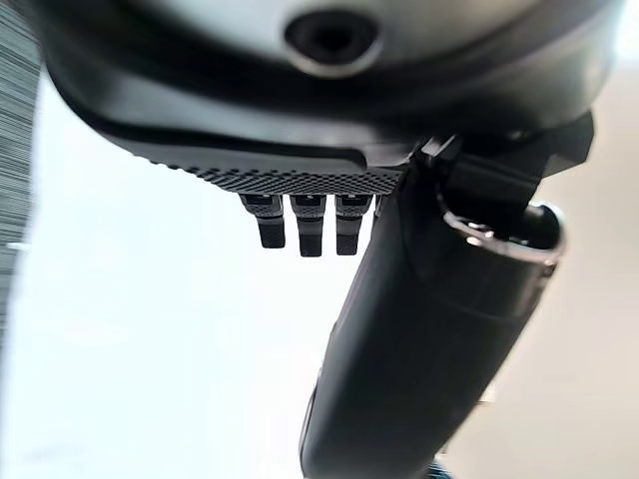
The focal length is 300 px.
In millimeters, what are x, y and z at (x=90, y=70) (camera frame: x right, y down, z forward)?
(-36, -27, 44)

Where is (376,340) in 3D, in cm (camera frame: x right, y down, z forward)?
(1.0, 2.0, 6.8)

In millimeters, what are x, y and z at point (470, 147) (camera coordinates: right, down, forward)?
(25, -19, 55)

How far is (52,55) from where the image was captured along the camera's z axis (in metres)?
0.044

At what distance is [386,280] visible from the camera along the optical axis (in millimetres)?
65

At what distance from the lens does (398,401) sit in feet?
0.239

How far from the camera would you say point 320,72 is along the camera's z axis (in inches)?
1.84

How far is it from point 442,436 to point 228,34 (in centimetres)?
9.4

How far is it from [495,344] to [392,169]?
4.5 cm

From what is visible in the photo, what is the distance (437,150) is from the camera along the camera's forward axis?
6.0 cm

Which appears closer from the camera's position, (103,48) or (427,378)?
(103,48)

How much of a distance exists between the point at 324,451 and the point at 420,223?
0.243ft

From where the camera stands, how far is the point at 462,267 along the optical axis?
5.6 cm

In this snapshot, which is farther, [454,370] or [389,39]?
[454,370]

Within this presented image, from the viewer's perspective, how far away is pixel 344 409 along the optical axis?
79 mm

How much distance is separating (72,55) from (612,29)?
7.5cm

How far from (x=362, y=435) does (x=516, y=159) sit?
0.075 metres

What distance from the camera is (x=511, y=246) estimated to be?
0.054 m

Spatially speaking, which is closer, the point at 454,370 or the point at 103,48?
the point at 103,48

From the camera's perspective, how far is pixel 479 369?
0.065 metres

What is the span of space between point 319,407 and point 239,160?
70 millimetres
